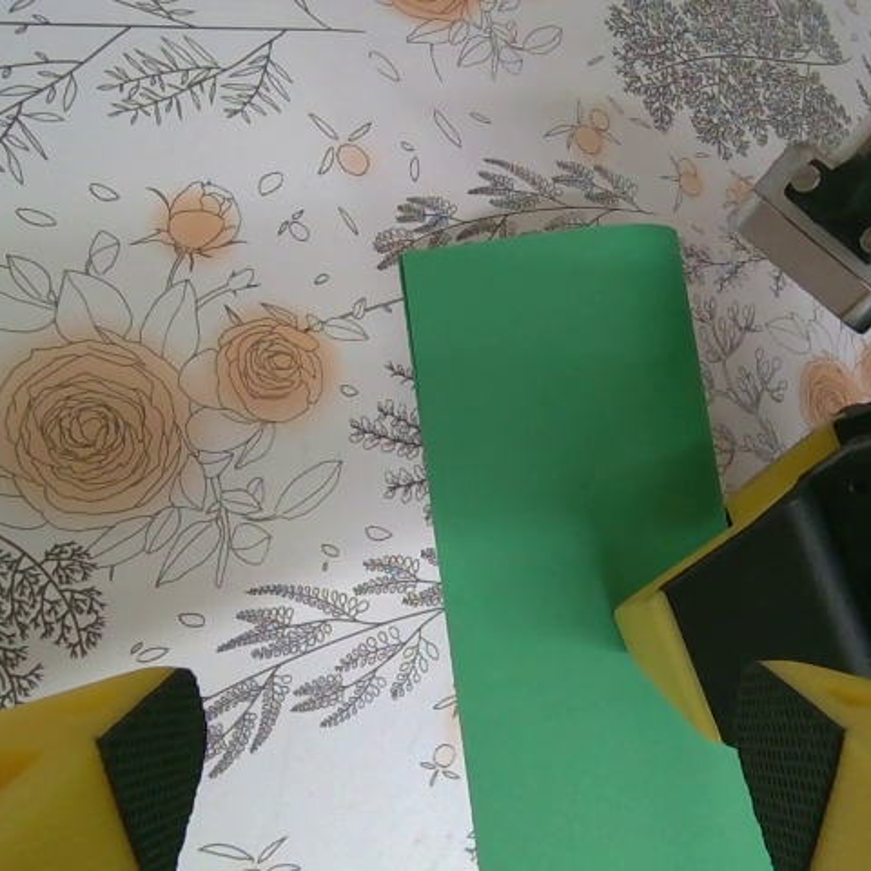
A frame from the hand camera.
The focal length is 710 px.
my fingertips and the green strip at (568, 472), less than 0.3 m apart? Answer yes or no. -> Yes
